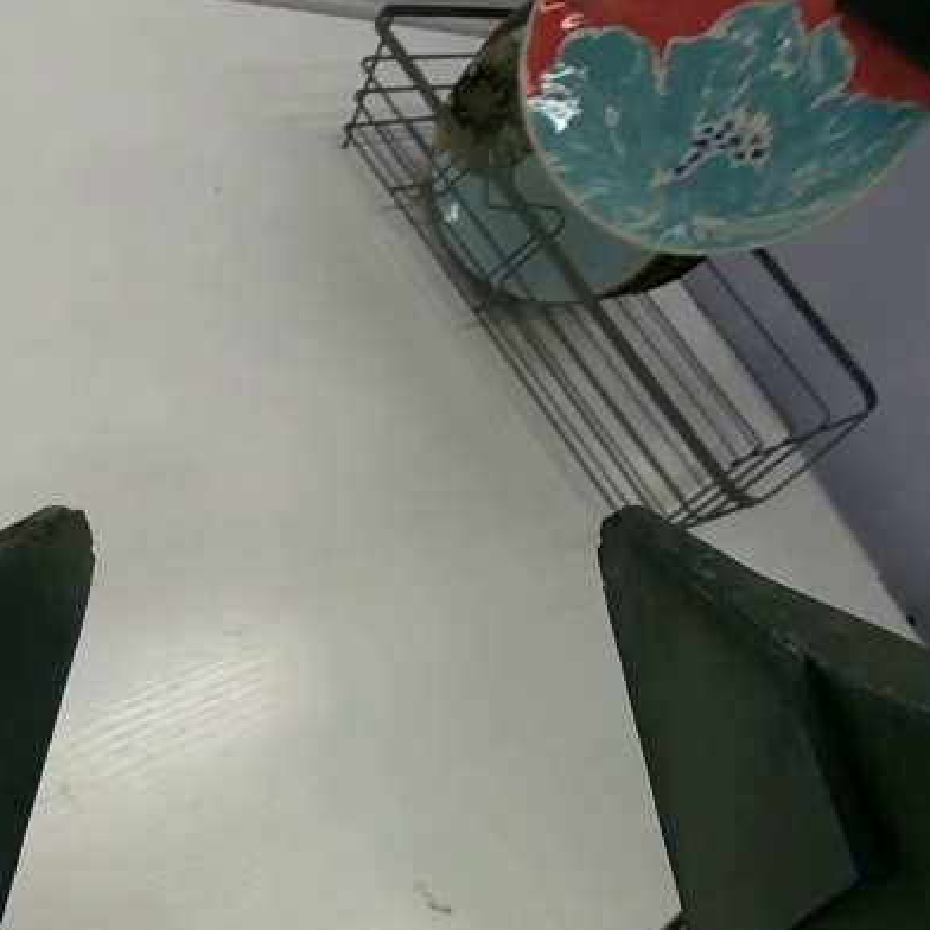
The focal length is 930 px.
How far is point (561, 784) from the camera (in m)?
0.496
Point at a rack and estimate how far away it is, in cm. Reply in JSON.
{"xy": [651, 383], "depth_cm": 56.0}
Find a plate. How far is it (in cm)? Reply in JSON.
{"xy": [710, 112], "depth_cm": 50.3}
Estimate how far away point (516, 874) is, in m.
0.454
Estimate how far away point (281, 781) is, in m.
0.418
